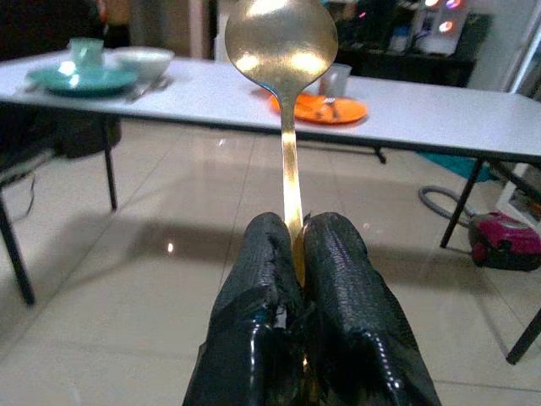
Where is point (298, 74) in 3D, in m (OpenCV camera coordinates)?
(0.012, -0.047, 0.129)

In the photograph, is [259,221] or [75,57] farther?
[75,57]

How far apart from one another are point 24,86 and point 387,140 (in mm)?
755

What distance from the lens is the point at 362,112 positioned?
29.54 inches

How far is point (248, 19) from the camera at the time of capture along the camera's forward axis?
12.6cm

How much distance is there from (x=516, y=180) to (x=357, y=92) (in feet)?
1.854

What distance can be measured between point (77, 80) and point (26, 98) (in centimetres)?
13.3

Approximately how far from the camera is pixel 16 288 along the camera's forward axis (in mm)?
1094

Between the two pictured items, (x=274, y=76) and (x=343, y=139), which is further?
(x=343, y=139)

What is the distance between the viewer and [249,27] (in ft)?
0.414

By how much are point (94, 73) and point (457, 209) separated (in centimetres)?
131.9

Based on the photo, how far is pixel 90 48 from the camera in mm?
846

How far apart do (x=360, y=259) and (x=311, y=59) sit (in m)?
0.087

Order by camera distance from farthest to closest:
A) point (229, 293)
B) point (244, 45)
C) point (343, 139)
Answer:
point (343, 139) > point (244, 45) > point (229, 293)

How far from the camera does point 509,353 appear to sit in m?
1.003

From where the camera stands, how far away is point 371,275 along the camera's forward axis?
0.225 ft

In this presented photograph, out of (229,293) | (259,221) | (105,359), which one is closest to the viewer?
(229,293)

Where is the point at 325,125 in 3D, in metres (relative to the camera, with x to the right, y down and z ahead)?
(0.113, -0.148, 0.683)

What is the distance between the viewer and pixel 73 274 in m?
1.162

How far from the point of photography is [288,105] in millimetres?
131

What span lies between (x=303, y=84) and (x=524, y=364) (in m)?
1.258

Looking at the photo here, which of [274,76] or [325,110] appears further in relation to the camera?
[325,110]

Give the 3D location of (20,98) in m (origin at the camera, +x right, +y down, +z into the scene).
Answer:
(-0.482, -0.198, 0.672)
